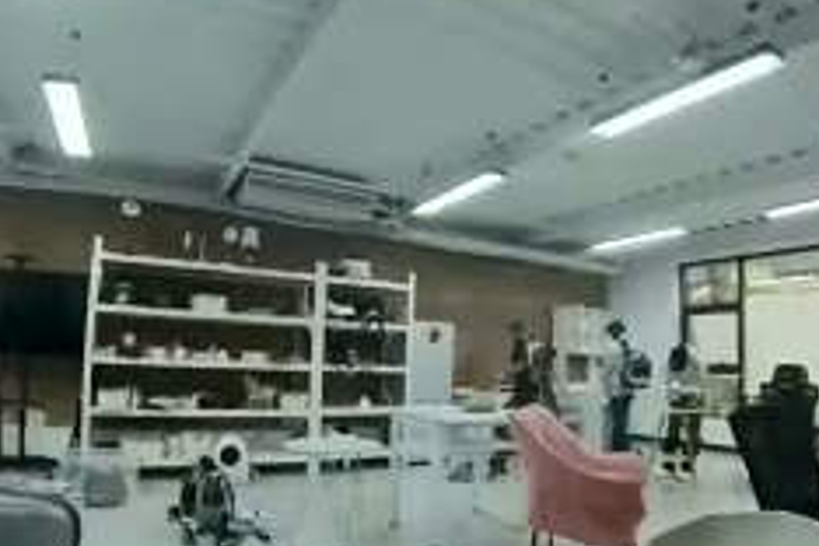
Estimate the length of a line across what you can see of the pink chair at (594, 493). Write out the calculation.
Physical size: about 57.3 cm
Opposite edges: (526, 493), (645, 493)
Size in pixels = 645 - 526 = 119 px
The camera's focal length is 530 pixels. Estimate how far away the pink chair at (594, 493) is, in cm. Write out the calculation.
Distance from the camera = focal length * physical size / size in pixels = 530 * 57.3 / 119 = 255.2 cm
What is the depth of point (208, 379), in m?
4.434
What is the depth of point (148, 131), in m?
3.915
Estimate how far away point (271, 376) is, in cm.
471.7
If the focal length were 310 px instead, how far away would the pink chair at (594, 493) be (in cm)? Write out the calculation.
Distance from the camera = focal length * physical size / size in pixels = 310 * 57.3 / 119 = 149.3 cm
